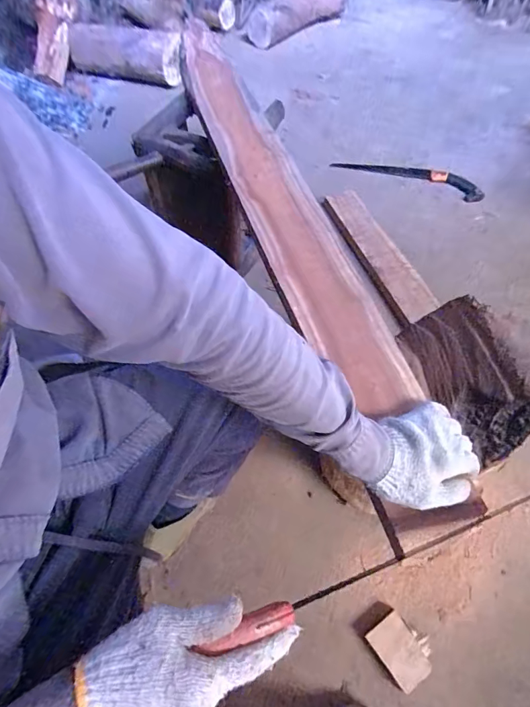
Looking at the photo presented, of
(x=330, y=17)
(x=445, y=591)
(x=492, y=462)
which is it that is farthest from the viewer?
(x=330, y=17)

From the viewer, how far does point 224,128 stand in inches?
35.12

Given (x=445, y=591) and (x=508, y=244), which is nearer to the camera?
(x=445, y=591)

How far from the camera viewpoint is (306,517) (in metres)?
0.848

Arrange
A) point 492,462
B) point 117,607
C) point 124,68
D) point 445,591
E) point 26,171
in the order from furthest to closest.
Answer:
point 124,68 → point 445,591 → point 492,462 → point 117,607 → point 26,171

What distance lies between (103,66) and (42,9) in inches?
12.14

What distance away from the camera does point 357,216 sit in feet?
4.119

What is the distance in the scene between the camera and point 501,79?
1.865m

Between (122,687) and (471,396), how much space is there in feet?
1.858

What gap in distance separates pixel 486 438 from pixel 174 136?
2.982 ft

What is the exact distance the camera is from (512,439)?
1.809 feet

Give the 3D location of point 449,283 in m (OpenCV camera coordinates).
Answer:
(0.583, -0.217, 1.236)

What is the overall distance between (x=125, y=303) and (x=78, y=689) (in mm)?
275

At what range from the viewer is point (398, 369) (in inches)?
21.95

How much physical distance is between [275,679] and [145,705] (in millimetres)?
536

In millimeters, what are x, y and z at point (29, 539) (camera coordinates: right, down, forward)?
(-181, 146, 311)

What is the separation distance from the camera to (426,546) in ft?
1.395

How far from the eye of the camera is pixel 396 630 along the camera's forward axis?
0.689m

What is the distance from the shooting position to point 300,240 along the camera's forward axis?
698 mm

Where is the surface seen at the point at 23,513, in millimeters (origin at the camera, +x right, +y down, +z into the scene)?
(-189, 127, 316)

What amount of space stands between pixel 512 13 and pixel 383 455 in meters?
2.678

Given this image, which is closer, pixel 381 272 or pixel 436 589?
pixel 436 589

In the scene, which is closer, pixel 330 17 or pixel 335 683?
pixel 335 683
